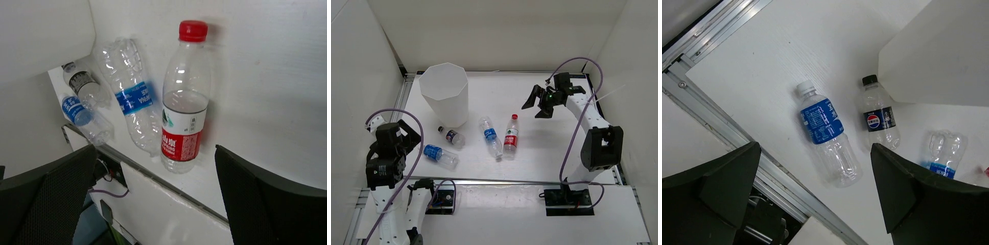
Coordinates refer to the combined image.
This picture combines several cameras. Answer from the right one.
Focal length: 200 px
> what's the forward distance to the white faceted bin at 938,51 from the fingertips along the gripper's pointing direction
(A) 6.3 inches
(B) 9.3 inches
A
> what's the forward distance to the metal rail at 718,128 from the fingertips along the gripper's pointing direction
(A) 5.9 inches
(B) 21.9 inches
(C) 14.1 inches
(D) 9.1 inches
A
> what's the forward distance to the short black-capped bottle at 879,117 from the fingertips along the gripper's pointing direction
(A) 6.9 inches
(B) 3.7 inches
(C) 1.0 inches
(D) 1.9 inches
A
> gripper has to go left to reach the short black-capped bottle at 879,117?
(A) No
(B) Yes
A
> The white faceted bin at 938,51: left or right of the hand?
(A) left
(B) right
B
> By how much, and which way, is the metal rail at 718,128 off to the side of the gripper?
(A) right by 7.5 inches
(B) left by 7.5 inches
B
